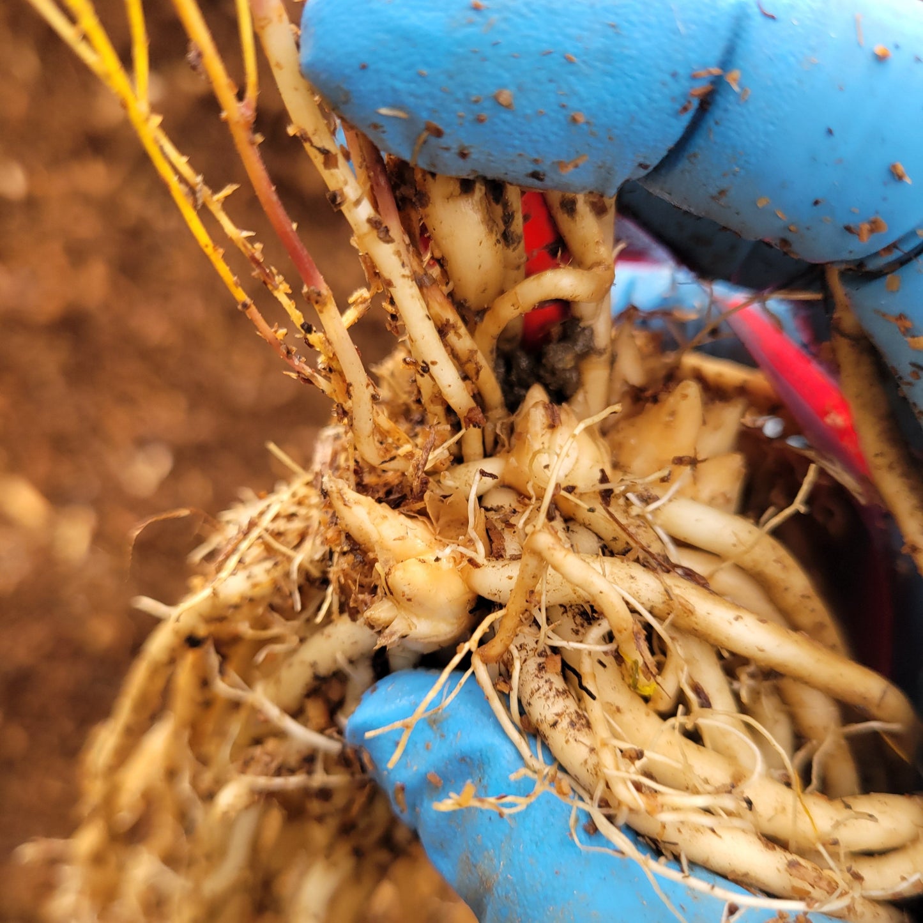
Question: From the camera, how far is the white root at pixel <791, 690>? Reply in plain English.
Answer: Roughly 105 millimeters.

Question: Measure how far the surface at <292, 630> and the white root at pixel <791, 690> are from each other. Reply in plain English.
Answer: My estimate is 68 millimeters.

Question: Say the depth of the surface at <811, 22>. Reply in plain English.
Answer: About 80 millimeters from the camera.

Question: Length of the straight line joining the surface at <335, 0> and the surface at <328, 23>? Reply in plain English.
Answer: That's roughly 2 millimeters.

